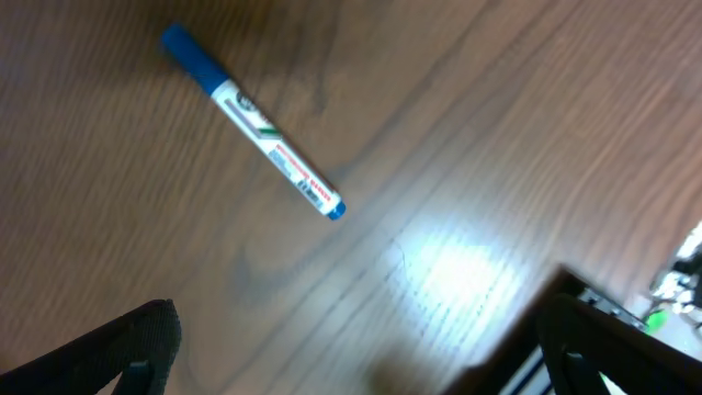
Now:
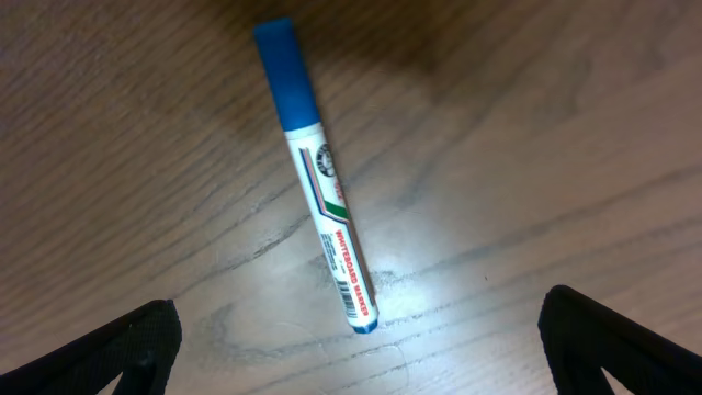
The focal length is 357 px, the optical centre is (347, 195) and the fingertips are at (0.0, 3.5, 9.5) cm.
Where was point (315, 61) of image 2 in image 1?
[211, 44]
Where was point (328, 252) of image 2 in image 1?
[279, 164]
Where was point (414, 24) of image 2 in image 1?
out of view
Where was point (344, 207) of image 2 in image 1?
[275, 129]
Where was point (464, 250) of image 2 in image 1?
[382, 122]
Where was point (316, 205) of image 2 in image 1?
[253, 134]
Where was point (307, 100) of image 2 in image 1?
[213, 67]
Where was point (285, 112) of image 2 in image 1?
[204, 82]
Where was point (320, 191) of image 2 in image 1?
[251, 123]
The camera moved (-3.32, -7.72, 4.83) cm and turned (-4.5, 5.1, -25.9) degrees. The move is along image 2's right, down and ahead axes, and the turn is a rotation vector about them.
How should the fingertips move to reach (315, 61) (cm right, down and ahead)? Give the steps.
Match in image 1: (211, 44)
Lens distortion: small
Corrected for the turn = (211, 44) rotated by (4.5, -5.1, 25.9) degrees = (261, -50)
Disparity in y = -50 − 61 = -111 px
Pixels from centre = -50 − 195 = -245 px
Depth = (focal length × move down − pixels from centre × move ahead) ÷ disparity = (357 × (-7.72) − (-245) × 4.83) ÷ (-111) = (-2756.04 − (-1183.35)) ÷ (-111) = -1572.69 ÷ (-111) = 14.2 cm
Right of the camera = (x − centre x) × depth ÷ focal length = (315 − 347) × 14.2 ÷ 357 = -1.3 cm
Down from the camera = (y − centre y) × depth ÷ focal length = (61 − 195) × 14.2 ÷ 357 = -5.3 cm
From the fingertips = (right, down, depth) − fingertips = (-1.3, -5.3, 14.2) − (0.0, 3.5, 9.5) = (-1.3, -8.8, 4.7) cm
Between the fingers? no
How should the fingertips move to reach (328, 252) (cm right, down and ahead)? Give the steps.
Match in image 1: (279, 164)
Lens distortion: small
Corrected for the turn = (279, 164) rotated by (4.5, -5.1, 25.9) degrees = (273, 101)
Disparity in y = 101 − 252 = -151 px
Pixels from centre = 101 − 195 = -94 px
Depth = (focal length × move down − pixels from centre × move ahead) ÷ disparity = (357 × (-7.72) − (-94) × 4.83) ÷ (-151) = (-2756.04 − (-454.02)) ÷ (-151) = -2302.02 ÷ (-151) = 15.2 cm
Right of the camera = (x − centre x) × depth ÷ focal length = (328 − 347) × 15.2 ÷ 357 = -0.8 cm
Down from the camera = (y − centre y) × depth ÷ focal length = (252 − 195) × 15.2 ÷ 357 = 2.4 cm
From the fingertips = (right, down, depth) − fingertips = (-0.8, 2.4, 15.2) − (0.0, 3.5, 9.5) = (-0.8, -1.1, 5.7) cm
Between the fingers? no
